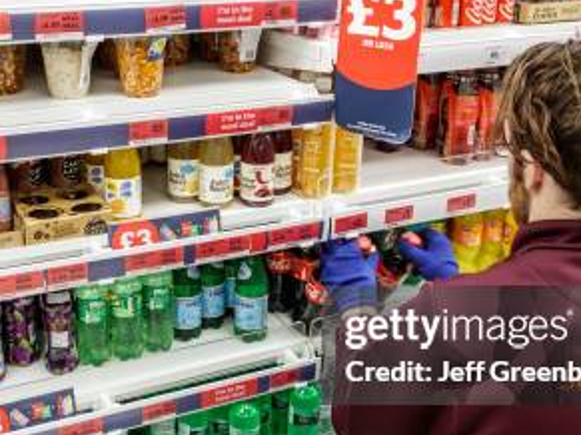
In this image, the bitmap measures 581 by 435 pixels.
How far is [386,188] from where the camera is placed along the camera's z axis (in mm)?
2625

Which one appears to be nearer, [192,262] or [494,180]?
[192,262]

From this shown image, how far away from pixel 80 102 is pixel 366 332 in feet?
3.47

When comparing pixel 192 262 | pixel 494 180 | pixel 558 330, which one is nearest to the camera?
pixel 558 330

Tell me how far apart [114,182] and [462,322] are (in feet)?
3.71

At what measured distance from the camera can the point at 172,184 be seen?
241cm

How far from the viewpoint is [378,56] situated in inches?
85.9

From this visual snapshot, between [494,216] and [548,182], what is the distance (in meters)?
1.62

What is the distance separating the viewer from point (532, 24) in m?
2.78

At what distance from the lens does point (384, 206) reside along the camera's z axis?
8.39 feet

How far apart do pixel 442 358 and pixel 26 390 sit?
1284 millimetres

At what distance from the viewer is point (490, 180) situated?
2.79m

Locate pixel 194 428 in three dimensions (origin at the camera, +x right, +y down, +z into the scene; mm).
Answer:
(-285, 624, 2541)

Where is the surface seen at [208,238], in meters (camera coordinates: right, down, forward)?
(-0.22, 0.06, 2.30)

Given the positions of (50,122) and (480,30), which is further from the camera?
(480,30)

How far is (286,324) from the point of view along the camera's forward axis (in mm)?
2728

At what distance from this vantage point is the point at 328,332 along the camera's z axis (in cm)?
216

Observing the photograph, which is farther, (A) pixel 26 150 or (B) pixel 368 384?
(A) pixel 26 150

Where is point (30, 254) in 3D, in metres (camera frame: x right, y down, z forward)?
(-0.64, 0.09, 2.09)

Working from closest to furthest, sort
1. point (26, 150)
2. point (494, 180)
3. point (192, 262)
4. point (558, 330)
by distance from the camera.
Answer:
point (558, 330) < point (26, 150) < point (192, 262) < point (494, 180)

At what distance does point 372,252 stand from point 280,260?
0.30m

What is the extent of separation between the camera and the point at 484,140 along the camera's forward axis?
294cm

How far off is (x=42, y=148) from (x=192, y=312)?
0.78 metres
